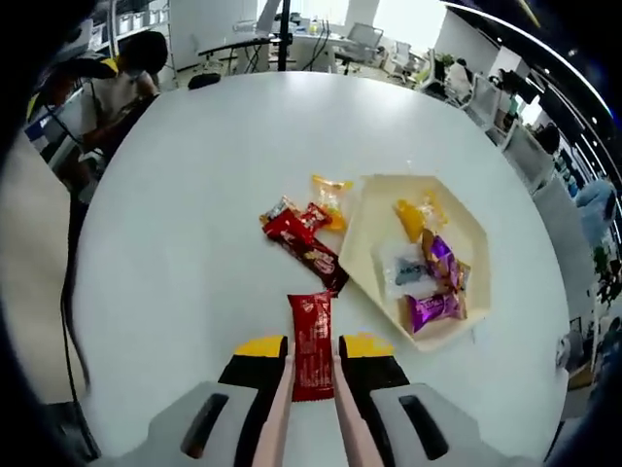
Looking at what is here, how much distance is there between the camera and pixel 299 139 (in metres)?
0.293

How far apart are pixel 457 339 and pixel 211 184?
36.1 centimetres

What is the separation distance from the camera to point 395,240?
0.222 metres

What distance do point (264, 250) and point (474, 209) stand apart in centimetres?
35.6

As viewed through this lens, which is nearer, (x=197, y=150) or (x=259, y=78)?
(x=197, y=150)

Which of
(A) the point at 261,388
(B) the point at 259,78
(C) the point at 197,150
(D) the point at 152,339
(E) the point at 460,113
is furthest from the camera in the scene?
(E) the point at 460,113

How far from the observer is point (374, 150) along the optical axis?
1.003ft

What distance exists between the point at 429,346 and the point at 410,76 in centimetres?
461.0

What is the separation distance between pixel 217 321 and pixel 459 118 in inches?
35.75

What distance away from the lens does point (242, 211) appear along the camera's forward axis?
22.1 cm

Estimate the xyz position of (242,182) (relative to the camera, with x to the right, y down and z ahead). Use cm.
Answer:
(-9.1, -7.3, 24.1)

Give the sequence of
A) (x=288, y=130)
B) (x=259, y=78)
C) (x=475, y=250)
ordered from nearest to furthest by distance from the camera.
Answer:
(x=475, y=250) → (x=288, y=130) → (x=259, y=78)

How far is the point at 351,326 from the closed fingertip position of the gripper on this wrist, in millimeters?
63

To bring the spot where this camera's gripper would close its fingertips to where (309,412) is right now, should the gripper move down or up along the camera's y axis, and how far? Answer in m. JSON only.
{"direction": "down", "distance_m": 0.099}

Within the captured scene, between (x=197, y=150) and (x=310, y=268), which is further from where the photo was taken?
(x=197, y=150)

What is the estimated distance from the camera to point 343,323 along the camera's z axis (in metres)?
0.181

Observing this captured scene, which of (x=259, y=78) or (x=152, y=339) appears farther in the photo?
(x=259, y=78)

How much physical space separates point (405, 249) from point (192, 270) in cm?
22.2

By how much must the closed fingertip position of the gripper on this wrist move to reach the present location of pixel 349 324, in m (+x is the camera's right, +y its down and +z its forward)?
(0.021, 0.024, 0.053)

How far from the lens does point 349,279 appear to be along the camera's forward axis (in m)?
0.200

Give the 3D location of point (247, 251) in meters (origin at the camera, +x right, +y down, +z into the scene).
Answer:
(-0.068, 0.011, 0.201)

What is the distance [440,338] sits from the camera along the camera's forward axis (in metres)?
0.160

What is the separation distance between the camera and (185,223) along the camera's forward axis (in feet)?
0.673

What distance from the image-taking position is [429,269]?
0.197 metres

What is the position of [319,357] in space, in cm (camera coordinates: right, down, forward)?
(0.3, 7.9, 12.3)

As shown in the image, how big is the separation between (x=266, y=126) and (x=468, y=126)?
0.720 meters

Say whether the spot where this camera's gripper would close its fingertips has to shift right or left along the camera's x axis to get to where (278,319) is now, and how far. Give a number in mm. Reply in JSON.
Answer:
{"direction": "left", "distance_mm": 44}
